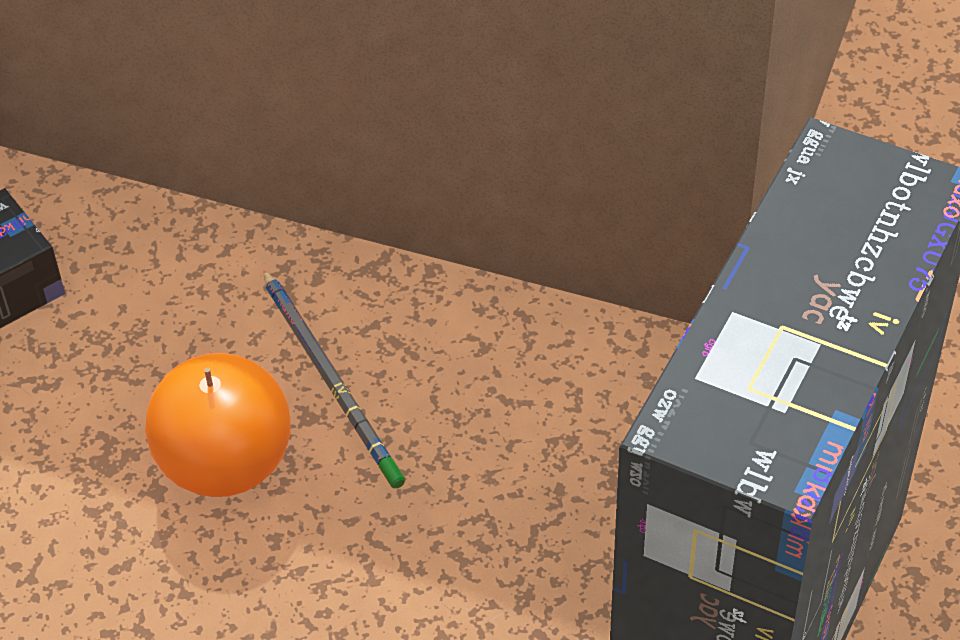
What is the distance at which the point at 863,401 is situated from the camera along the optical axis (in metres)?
0.669

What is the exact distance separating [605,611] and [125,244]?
0.305 meters

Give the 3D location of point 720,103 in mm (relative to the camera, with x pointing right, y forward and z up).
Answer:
(98, 856, 89)

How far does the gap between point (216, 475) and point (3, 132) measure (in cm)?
26.0

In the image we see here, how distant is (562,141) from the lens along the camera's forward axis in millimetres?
906

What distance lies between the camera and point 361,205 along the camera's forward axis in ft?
3.240

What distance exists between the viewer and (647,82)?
2.825 ft

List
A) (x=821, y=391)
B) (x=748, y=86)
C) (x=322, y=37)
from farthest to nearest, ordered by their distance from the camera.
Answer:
1. (x=322, y=37)
2. (x=748, y=86)
3. (x=821, y=391)

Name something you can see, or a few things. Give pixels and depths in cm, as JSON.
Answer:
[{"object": "pencil", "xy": [335, 383], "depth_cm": 94.4}]

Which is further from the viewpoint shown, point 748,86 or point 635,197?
point 635,197

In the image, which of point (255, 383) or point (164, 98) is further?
point (164, 98)

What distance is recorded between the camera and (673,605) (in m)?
0.715

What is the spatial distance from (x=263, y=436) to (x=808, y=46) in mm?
303

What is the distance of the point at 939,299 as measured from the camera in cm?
74.1

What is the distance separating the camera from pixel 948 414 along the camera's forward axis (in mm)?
933

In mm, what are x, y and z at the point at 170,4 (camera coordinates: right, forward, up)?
(-137, 926, 140)

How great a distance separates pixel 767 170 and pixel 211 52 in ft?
0.834

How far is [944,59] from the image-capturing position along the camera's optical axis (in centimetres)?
107.5
